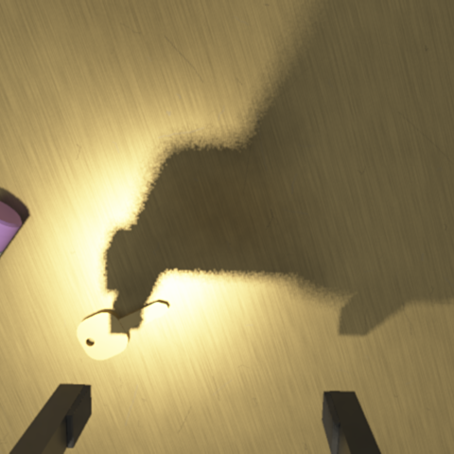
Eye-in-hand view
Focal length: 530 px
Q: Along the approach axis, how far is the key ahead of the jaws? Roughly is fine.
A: About 0.04m.
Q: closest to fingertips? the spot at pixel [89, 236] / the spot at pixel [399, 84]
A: The spot at pixel [89, 236].
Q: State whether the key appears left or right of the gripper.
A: Left.
